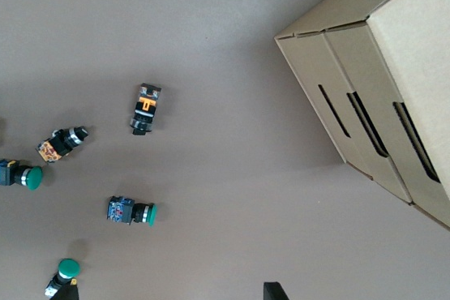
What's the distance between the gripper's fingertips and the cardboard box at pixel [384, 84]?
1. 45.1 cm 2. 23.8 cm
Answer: 2.
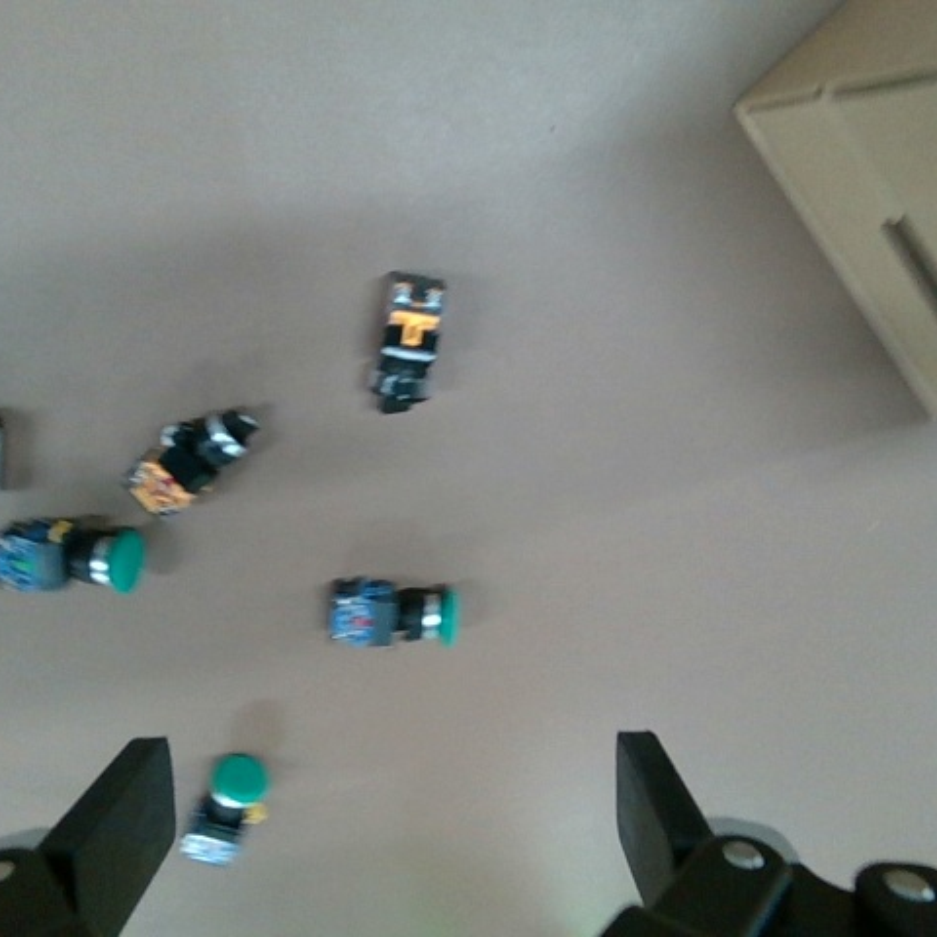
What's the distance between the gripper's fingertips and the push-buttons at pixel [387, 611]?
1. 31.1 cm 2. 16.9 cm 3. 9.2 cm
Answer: 1.
